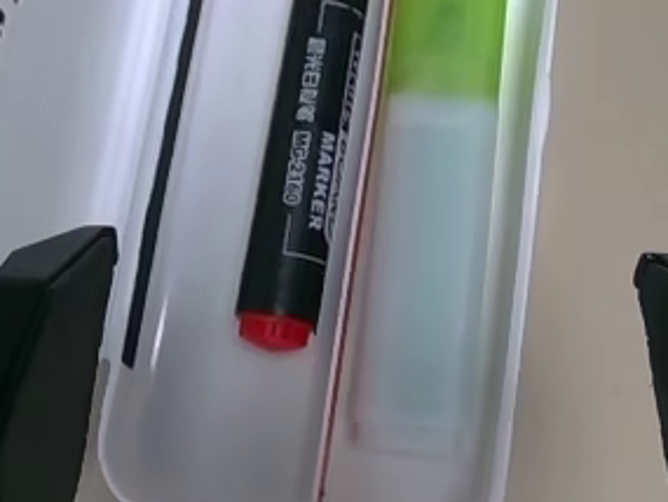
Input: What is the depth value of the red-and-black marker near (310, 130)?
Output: Around 20.7 cm.
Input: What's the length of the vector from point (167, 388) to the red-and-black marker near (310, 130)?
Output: Around 6.6 cm.
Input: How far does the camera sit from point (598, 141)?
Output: Around 21.6 cm.
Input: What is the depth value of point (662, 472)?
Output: Around 19.7 cm.
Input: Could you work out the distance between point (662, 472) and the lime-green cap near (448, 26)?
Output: Around 10.8 cm.
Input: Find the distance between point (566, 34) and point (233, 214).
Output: Around 9.1 cm.
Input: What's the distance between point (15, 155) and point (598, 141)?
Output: Around 12.9 cm.
